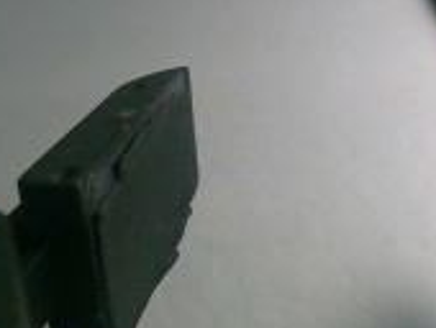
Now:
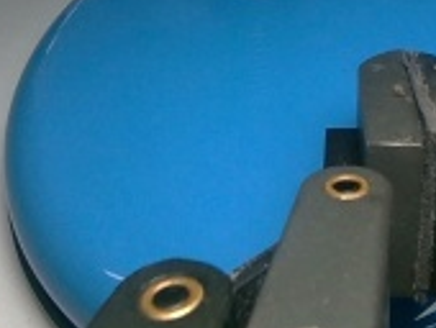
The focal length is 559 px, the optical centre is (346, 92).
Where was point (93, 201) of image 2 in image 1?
out of view
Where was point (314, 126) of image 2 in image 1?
out of view
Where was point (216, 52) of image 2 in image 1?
out of view
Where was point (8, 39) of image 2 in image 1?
out of view
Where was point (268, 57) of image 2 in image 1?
out of view
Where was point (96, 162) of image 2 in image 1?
out of view
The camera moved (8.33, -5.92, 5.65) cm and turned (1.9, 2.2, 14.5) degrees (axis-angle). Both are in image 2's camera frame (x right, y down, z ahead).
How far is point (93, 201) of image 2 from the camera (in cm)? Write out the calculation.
Same point in image 1: out of view, so can't triangulate
Depth ≈ 10.3 cm
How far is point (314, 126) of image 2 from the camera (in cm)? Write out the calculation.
Same point in image 1: out of view, so can't triangulate
Depth ≈ 11.4 cm
